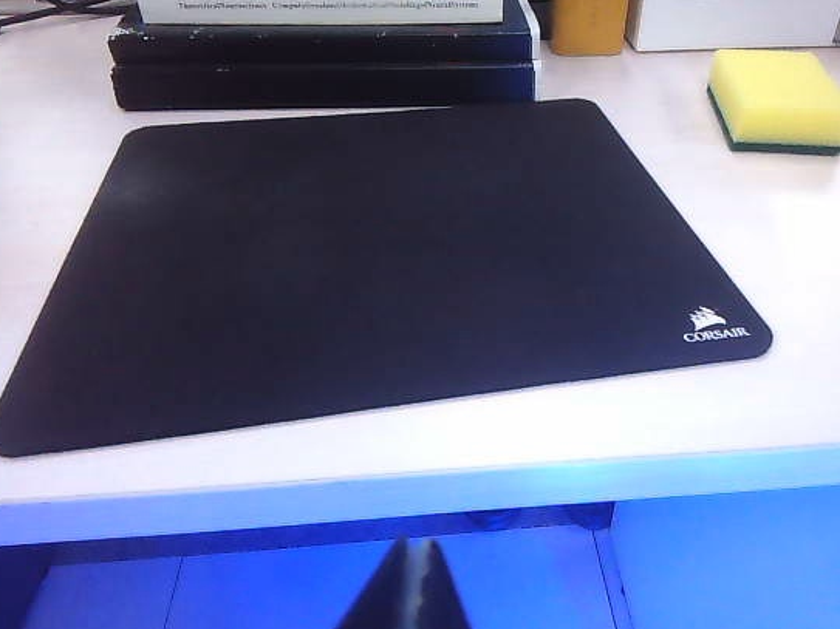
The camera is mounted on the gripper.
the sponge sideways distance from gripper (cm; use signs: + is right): 18.6
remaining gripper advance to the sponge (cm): 36.5
